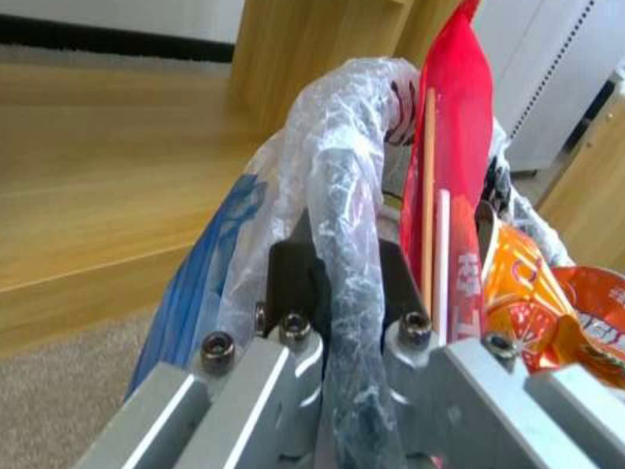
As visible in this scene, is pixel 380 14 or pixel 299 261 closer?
pixel 299 261

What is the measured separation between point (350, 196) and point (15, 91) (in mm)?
724

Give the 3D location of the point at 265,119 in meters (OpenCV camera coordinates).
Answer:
(-0.109, -0.199, 0.886)

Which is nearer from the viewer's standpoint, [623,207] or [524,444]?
[524,444]

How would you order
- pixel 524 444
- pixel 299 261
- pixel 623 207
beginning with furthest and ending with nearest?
pixel 623 207
pixel 299 261
pixel 524 444

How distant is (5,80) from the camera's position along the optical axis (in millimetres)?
615

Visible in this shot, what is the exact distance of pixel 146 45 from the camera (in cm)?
105.6

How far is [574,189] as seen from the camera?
1.134 m

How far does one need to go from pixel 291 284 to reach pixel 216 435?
0.155 feet

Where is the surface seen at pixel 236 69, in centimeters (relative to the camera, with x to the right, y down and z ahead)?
(-19.3, -31.0, 95.8)

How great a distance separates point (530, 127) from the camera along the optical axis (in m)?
1.394

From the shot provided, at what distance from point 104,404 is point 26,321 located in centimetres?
12.1

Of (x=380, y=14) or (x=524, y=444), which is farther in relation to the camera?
(x=380, y=14)

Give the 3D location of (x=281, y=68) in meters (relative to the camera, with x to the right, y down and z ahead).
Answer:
(-0.068, -0.269, 0.834)

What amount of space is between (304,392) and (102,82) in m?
0.798

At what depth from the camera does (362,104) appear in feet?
0.501

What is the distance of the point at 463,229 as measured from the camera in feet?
0.504

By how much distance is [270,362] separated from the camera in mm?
83

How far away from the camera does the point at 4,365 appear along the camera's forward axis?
450mm

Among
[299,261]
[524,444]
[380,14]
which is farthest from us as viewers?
[380,14]

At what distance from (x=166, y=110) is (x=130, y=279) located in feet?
1.121

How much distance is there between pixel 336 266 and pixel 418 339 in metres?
0.028

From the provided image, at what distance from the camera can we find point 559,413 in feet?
0.249
